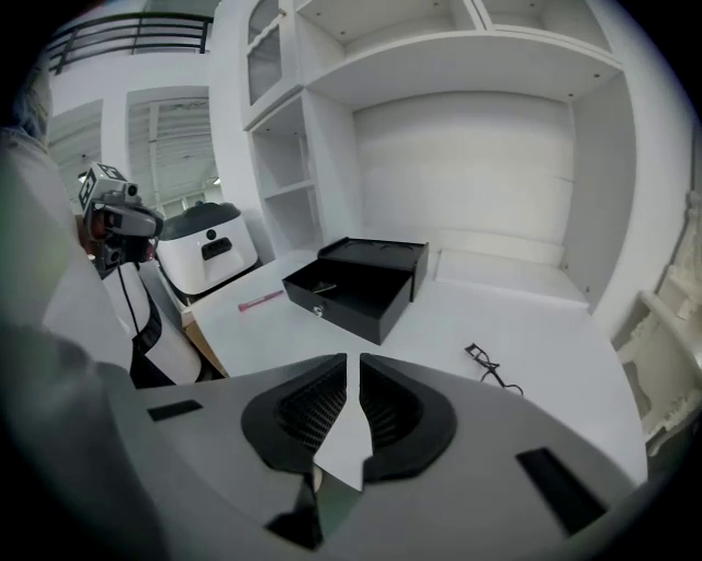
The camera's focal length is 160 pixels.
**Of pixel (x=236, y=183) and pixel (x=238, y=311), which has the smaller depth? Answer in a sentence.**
For pixel (x=236, y=183) versus pixel (x=238, y=311), closer to the camera is pixel (x=238, y=311).

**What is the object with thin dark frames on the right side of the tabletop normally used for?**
It is normally worn on the face to help someone see more clearly.

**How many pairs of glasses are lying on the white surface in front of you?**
There is one pair of glasses.

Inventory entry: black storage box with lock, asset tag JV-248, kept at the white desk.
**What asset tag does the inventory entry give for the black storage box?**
JV-248

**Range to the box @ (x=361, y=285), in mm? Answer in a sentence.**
The estimated depth of the box @ (x=361, y=285) from the camera is 372 millimetres.

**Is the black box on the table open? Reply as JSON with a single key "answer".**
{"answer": "yes"}

